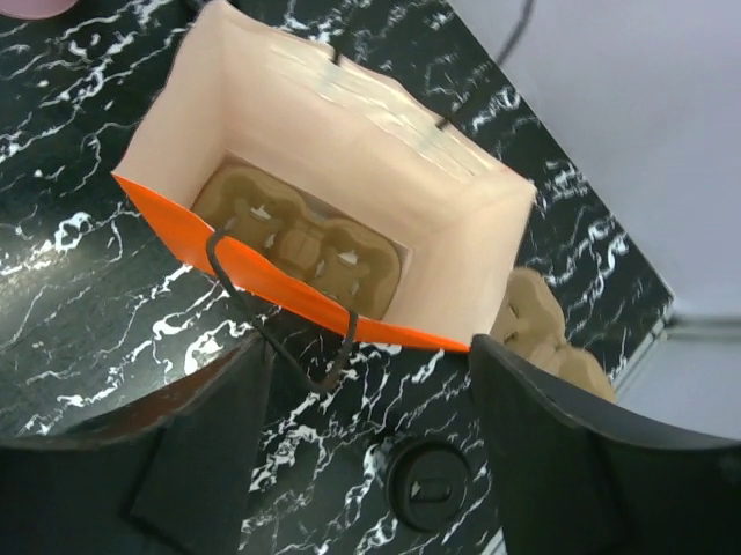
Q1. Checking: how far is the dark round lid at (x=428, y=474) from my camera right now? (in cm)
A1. about 40.9 centimeters

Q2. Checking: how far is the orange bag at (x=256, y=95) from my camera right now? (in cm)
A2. about 31.0 centimeters

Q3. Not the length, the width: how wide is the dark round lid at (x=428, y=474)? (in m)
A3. about 0.077 meters

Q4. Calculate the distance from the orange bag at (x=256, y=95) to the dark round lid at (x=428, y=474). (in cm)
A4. about 34.4 centimeters

